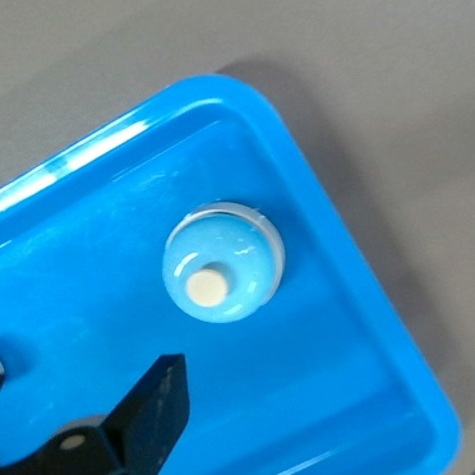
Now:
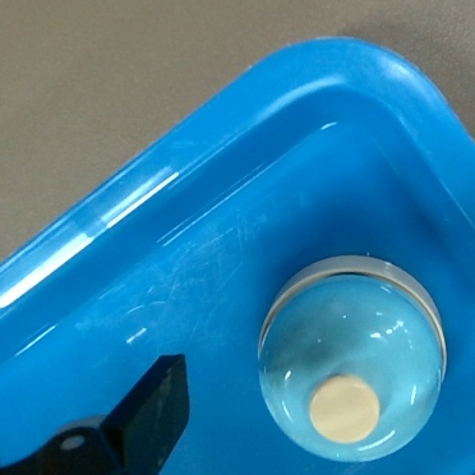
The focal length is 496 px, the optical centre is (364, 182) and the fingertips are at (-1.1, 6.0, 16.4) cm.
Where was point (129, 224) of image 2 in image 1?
[89, 168]
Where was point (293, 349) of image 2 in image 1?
[184, 254]
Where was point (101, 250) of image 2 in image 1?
[68, 184]
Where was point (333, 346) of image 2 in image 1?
[207, 254]
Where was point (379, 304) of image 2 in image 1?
[240, 233]
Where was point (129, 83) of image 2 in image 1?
[93, 77]
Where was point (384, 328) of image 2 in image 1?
[240, 247]
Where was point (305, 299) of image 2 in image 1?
[196, 226]
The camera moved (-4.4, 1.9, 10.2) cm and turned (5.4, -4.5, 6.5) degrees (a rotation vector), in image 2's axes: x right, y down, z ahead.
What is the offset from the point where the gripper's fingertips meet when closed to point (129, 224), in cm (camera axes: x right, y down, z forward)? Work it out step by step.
Match in image 1: (89, 168)
Lens distortion: small, but there's too little parallax to triangulate reliably
Estimated depth ≈ 14.5 cm
Right of the camera = (x - centre x) × depth / focal length = (129 - 364) × 14.5 / 496 = -6.9 cm
Down from the camera = (y - centre y) × depth / focal length = (224 - 182) × 14.5 / 496 = 1.2 cm
Offset = (right, down, depth) - fingertips = (-6.9, 1.2, 14.5) - (-1.1, 6.0, 16.4) = (-5.8, -4.8, -1.9) cm
If I closed now, would that point be between the fingertips? no
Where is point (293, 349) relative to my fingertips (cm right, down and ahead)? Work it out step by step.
Match in image 1: (184, 254)
Lens distortion: small
With the camera's turn undone = (184, 254) rotated by (-5.4, 4.5, -6.5) degrees = (236, 318)
Parallax in x = 236 - 293 = -57 px
Pixels from centre = 236 - 364 = -128 px
Depth = (focal length × move right - pixels from centre × move ahead) / parallax = (496 × (-4.4) - (-128) × 10.2) / (-57) = (-2182.4 - (-1305.6)) / (-57) = -876.8 / (-57) = 15.4 cm
Right of the camera = (x - centre x) × depth / focal length = (293 - 364) × 15.4 / 496 = -2.2 cm
Down from the camera = (y - centre y) × depth / focal length = (349 - 182) × 15.4 / 496 = 5.2 cm
Offset = (right, down, depth) - fingertips = (-2.2, 5.2, 15.4) - (-1.1, 6.0, 16.4) = (-1.1, -0.8, -1.0) cm
If I closed now, would that point be between the fingertips? yes
